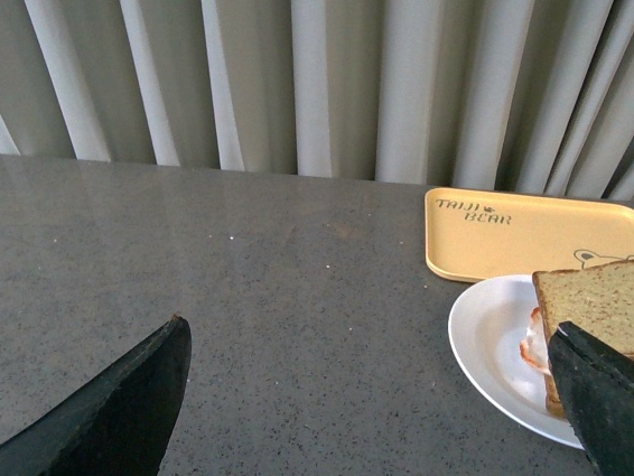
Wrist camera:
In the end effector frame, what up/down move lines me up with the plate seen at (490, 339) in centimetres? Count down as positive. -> +22.2
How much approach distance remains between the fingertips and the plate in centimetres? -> 23.8
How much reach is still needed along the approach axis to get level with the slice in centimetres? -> 22.0
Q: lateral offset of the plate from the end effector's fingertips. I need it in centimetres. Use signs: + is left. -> -14.5
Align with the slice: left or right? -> right
